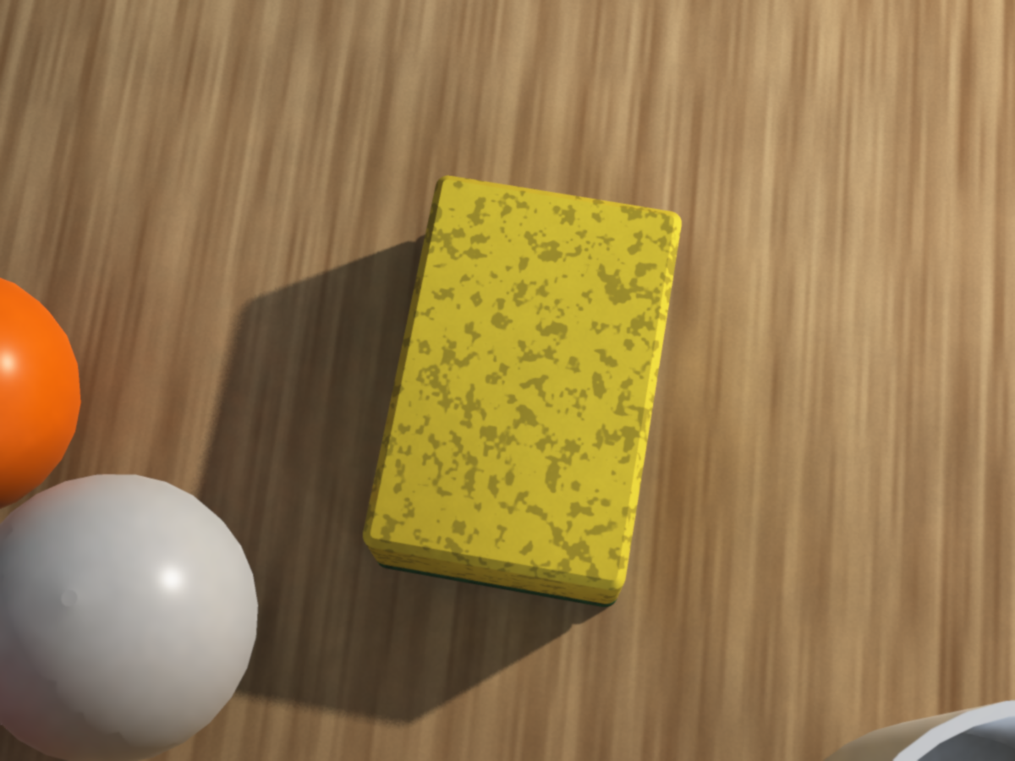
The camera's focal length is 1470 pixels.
Determine whether the sponge at 524,391 is positioned at a distance of less than 20cm from the camera. (yes/no)
no
How far does the ball at 119,618 lie from the point of view of this shot (centimeters)? A rough figure will do.
around 31cm
Along the viewing direction, how far away is pixel 441,44 (centimeters)? A rough figure will do.
around 42cm
I'd like the distance from the camera to pixel 902,529. [centimeters] A rough figure will do.
around 38cm
